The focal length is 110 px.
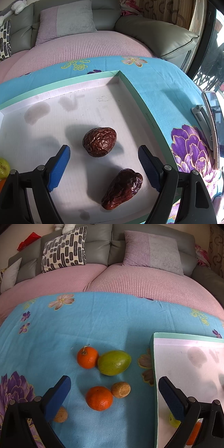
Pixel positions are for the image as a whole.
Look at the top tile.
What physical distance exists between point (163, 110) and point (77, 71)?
0.209 metres

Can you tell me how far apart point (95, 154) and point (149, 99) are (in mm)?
142

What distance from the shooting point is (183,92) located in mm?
223

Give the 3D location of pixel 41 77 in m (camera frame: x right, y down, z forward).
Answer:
(-0.183, -0.094, 0.222)

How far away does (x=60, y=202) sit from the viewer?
0.082 metres

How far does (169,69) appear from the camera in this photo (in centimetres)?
28.4

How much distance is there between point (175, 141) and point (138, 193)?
3.79 inches

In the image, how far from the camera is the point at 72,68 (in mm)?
244

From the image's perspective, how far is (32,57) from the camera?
0.317m

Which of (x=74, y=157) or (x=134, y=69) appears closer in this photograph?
(x=74, y=157)

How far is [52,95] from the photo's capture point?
17.8 centimetres

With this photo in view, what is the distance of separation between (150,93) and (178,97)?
78mm

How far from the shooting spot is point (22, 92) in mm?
189

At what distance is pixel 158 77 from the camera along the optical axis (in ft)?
0.798

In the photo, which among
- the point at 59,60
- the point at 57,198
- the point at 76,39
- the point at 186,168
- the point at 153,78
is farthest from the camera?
the point at 76,39

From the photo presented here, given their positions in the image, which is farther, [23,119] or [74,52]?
[74,52]

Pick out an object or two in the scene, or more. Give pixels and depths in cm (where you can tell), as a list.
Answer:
- long date [123,188]: 8.0 cm
- round dark date [99,142]: 10.9 cm
- white tray [131,84]: 16.9 cm
- orange [1,185]
- stand [203,121]

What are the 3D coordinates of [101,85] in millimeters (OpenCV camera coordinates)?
(-20, -52, 204)
